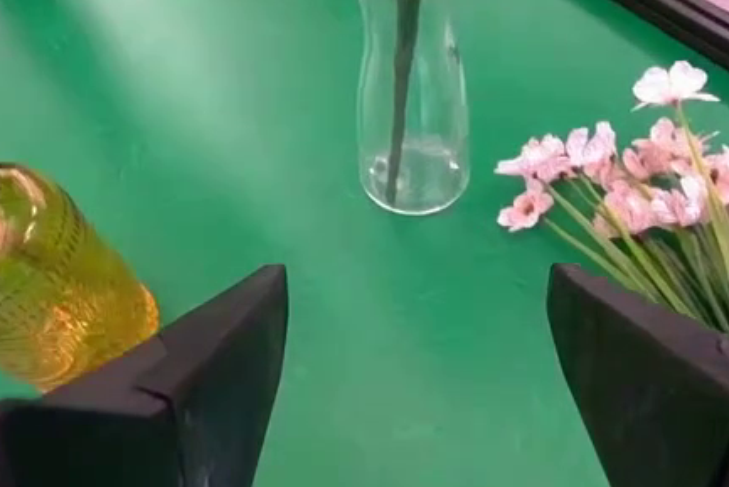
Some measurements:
In the wrist camera frame, the gripper points at the vase located at x=411, y=90 by going up.
As far as I can tell, the vase located at x=411, y=90 is 24.4 cm from the camera.
